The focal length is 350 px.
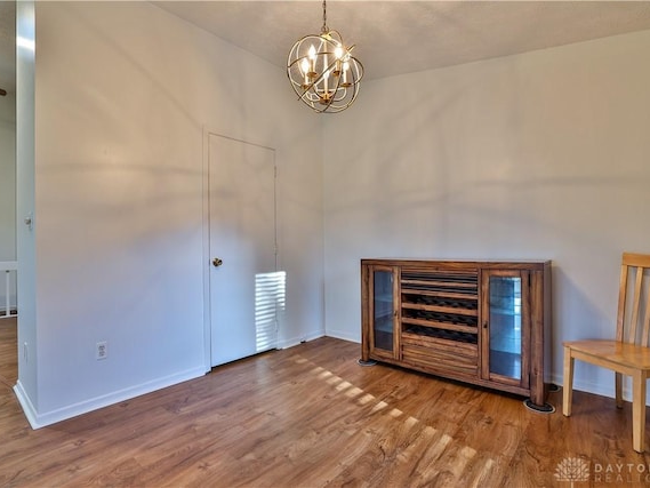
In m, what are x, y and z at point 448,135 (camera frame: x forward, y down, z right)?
(3.31, -1.01, 1.15)

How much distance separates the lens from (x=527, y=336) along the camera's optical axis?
2.45 meters

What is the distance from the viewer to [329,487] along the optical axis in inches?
63.2

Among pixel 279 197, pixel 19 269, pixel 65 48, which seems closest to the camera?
pixel 65 48

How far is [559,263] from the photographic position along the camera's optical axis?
2847 millimetres

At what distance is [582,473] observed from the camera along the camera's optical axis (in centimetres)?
173

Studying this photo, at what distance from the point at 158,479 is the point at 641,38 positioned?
4121 mm

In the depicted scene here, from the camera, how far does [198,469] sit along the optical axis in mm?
1725

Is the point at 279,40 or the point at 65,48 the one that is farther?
the point at 279,40

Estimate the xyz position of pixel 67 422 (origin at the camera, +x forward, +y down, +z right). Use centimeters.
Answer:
(212, 110, -159)

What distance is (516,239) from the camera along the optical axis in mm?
3011

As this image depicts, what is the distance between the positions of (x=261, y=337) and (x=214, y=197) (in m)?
1.43

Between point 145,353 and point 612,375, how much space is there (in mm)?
3472

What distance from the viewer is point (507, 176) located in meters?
3.05

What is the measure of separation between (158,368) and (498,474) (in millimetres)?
2300

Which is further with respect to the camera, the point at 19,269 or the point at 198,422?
the point at 19,269

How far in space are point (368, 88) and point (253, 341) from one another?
2867 millimetres

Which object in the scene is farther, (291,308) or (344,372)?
(291,308)

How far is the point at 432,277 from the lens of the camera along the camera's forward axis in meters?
2.88

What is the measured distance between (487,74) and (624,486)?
299 cm

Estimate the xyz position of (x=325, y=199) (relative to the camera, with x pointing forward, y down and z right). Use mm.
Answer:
(4119, -522, -4)

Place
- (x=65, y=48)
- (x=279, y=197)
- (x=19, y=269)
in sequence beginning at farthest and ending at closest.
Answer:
(x=279, y=197) → (x=19, y=269) → (x=65, y=48)

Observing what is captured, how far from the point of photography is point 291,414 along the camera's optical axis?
2280mm
